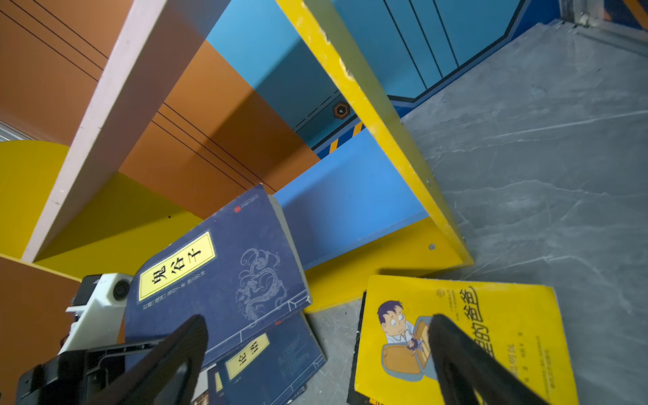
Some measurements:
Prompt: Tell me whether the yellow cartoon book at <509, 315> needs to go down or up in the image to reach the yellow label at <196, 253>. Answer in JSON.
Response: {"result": "up"}

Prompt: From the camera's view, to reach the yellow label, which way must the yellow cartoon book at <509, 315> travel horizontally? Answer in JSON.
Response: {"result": "left"}

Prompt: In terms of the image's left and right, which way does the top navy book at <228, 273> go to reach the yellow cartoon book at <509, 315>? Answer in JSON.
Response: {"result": "right"}

